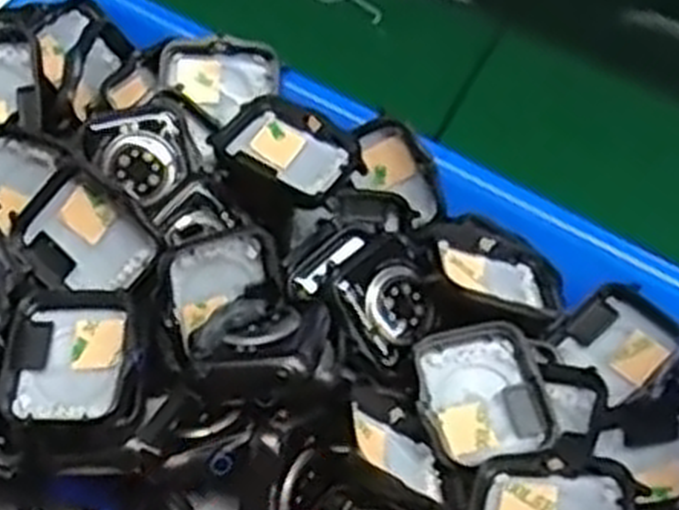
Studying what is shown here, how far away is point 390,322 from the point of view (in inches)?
12.75

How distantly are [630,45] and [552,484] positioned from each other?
0.850 meters

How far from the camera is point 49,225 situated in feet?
1.055

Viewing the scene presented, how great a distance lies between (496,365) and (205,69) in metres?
0.147

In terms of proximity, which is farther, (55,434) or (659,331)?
(659,331)

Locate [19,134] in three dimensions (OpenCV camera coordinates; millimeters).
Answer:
(-105, -40, 332)

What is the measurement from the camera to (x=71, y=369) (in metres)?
0.298

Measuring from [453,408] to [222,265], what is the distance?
0.273 feet

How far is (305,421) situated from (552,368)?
8.2 cm

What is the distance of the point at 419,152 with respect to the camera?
1.180 feet

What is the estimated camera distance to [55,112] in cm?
33.9

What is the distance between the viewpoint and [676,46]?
3.480ft

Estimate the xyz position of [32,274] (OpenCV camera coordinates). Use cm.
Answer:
(-9.5, 0.6, 31.3)

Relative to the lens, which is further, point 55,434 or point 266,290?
point 266,290

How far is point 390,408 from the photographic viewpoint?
31.5 cm

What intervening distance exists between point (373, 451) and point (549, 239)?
0.341ft

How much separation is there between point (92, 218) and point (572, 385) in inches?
6.20

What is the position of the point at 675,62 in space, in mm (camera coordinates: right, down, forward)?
(328, -189, 1070)

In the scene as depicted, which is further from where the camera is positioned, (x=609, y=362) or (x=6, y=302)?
(x=609, y=362)

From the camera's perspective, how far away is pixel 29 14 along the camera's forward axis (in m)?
0.366

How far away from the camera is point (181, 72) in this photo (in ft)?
1.210
